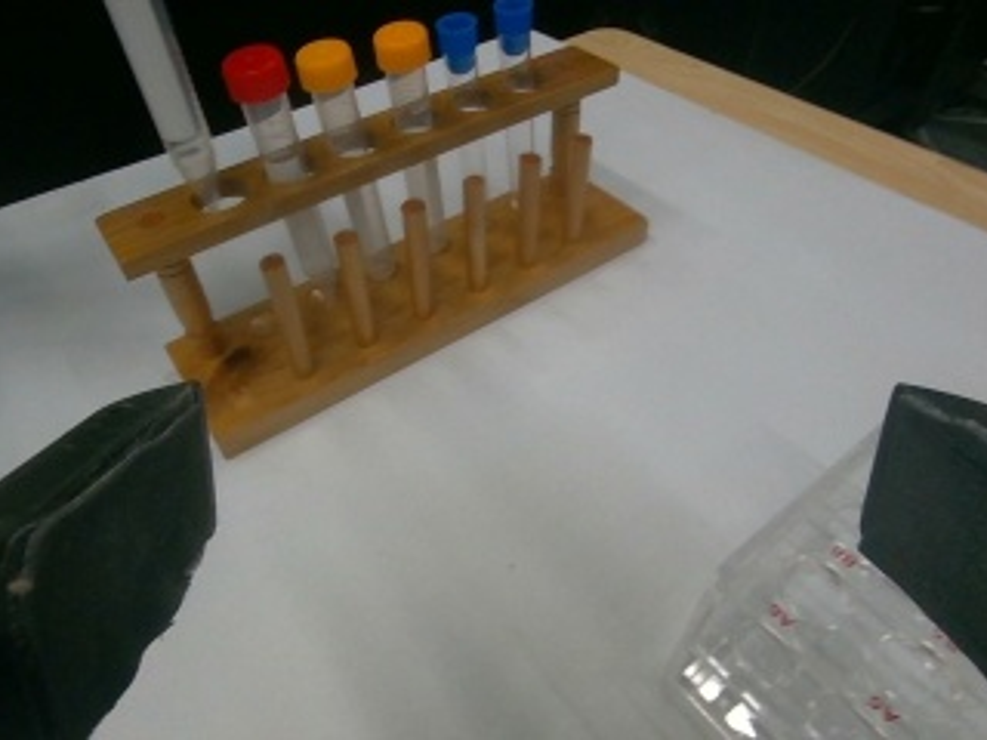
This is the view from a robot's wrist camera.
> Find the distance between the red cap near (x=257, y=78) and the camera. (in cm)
22.6
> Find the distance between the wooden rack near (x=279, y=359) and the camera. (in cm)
29.6
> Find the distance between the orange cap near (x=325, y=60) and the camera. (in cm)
24.6
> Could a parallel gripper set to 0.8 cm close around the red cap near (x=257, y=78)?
no
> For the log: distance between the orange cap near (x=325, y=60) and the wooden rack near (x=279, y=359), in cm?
12.4
